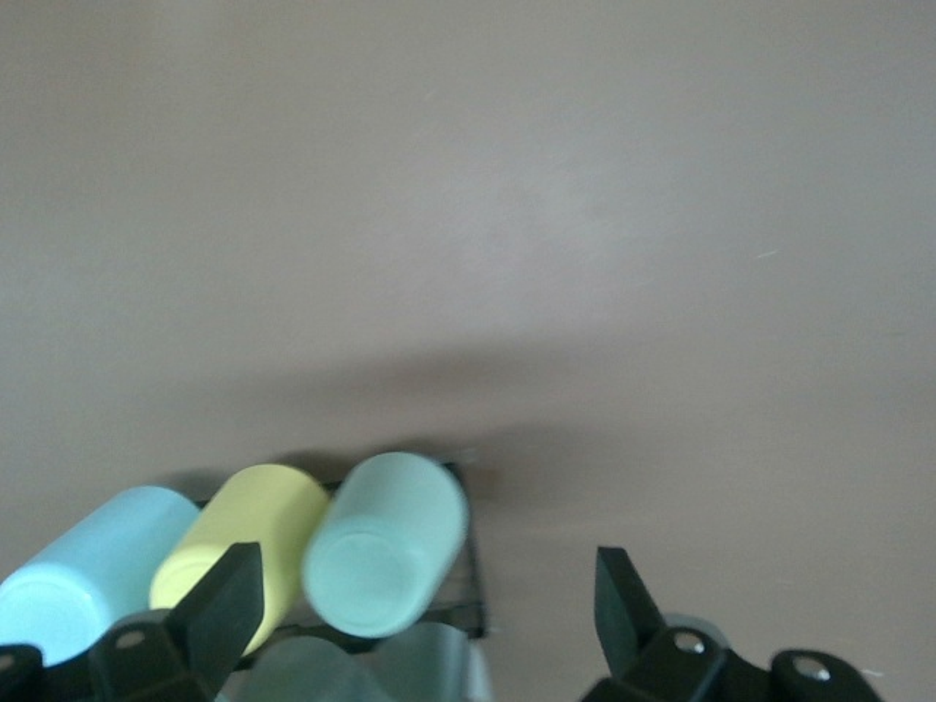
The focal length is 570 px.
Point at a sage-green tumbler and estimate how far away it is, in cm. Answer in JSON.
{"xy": [385, 546], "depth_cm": 26.0}
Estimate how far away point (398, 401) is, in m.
0.406
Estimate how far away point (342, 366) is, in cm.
40.4
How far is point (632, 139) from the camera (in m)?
0.385
